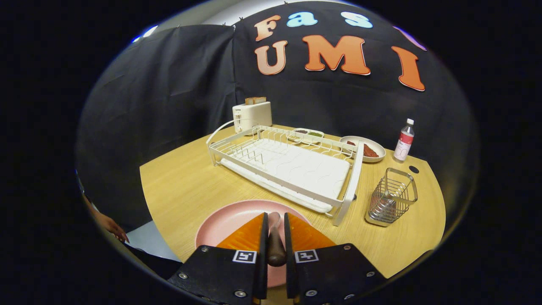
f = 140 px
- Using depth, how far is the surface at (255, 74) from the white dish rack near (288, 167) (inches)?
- Roughly 33.2 inches in a straight line.
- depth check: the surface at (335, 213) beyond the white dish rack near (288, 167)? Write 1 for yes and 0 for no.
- 0
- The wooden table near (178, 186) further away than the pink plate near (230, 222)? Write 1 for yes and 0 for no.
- 1
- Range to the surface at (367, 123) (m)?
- Roughly 0.542 meters.
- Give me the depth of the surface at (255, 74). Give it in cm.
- 80.2 centimeters.
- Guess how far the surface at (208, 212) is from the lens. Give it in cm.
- It's roughly 24.1 centimeters from the lens.
